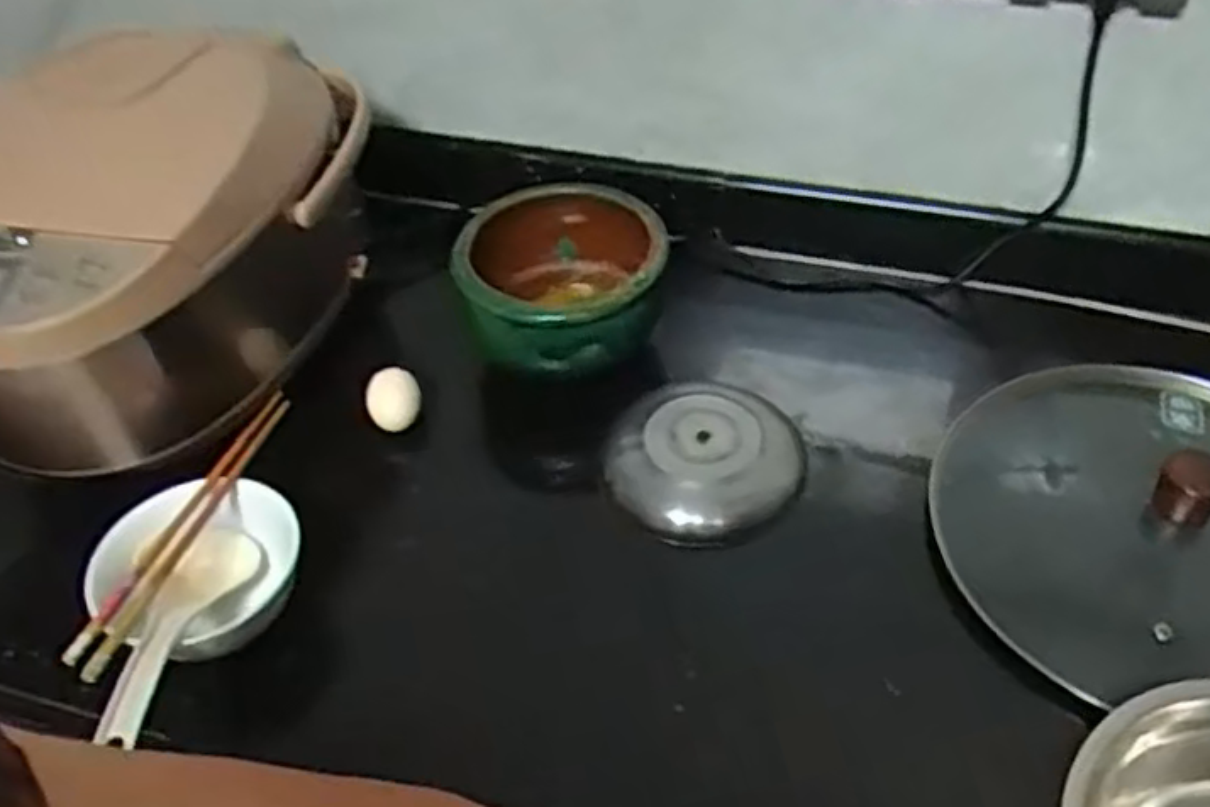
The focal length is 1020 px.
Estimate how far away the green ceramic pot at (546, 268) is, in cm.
81.2
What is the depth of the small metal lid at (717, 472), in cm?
74.1
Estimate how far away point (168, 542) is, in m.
0.646
